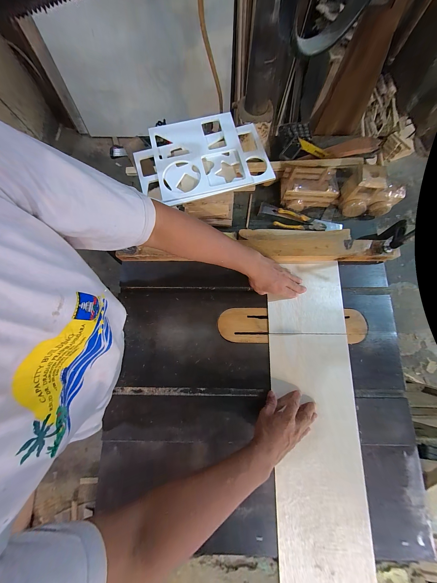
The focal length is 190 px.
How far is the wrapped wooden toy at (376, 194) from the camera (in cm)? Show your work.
Edge pixels: (340, 191), (406, 191)
Real span ≈ 17.8 cm
Apparent span = 406 - 340 = 66 px
Depth = focal length · real span / apparent span = 190 · 17.8 / 66 = 51.2 cm
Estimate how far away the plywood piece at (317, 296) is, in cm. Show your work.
Edge pixels: (267, 299), (342, 299)
Real span ≈ 20.7 cm
Apparent span = 342 - 267 = 75 px
Depth = focal length · real span / apparent span = 190 · 20.7 / 75 = 52.4 cm
